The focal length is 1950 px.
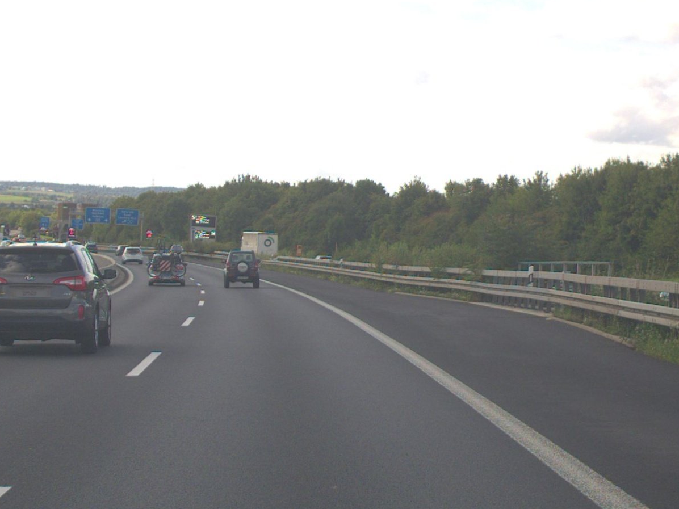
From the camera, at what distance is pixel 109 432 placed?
16465 millimetres

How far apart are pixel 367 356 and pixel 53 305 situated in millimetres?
4612

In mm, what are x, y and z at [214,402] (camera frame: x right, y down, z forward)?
(-1287, 1505, 19928)

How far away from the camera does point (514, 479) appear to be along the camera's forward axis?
44.3 feet

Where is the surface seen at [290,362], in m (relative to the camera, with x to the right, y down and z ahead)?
(-0.67, 1.48, 26.68)

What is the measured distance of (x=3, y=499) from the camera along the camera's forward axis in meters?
12.1

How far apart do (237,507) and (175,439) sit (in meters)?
4.25

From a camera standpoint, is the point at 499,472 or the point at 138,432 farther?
the point at 138,432

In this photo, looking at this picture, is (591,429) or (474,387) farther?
(474,387)

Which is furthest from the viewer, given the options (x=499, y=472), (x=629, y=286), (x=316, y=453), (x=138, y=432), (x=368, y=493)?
(x=629, y=286)

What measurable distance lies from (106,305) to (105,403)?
9.35 m

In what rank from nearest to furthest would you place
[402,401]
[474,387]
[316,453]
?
[316,453], [402,401], [474,387]

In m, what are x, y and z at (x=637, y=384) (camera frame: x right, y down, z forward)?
(3.55, 1.54, 23.22)

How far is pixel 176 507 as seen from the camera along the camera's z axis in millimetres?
11944

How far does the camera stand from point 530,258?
63.6m

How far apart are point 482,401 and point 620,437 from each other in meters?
3.55

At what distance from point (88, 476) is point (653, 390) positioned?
33.3 ft

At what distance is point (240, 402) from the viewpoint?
783 inches

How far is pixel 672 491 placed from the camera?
42.1 feet

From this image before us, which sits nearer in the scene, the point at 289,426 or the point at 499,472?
the point at 499,472

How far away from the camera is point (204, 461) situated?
47.2 ft

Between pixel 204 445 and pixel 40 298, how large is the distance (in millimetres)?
12541

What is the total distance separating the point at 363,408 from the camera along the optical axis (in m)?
19.1
